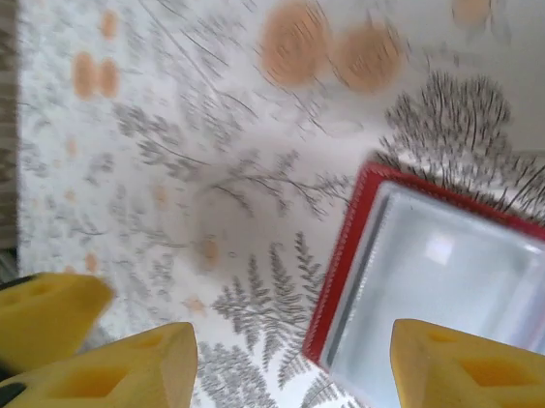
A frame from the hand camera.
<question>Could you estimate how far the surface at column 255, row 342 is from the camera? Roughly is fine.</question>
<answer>The surface at column 255, row 342 sits 22 cm from the camera.</answer>
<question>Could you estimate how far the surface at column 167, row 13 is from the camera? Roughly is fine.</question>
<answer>The surface at column 167, row 13 sits 24 cm from the camera.</answer>
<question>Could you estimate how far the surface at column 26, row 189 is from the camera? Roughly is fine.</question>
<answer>The surface at column 26, row 189 sits 43 cm from the camera.</answer>
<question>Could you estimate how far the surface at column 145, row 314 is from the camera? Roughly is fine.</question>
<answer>The surface at column 145, row 314 sits 30 cm from the camera.</answer>
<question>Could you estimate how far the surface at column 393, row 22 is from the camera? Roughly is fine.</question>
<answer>The surface at column 393, row 22 sits 15 cm from the camera.</answer>
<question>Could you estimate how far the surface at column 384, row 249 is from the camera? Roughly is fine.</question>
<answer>The surface at column 384, row 249 sits 15 cm from the camera.</answer>
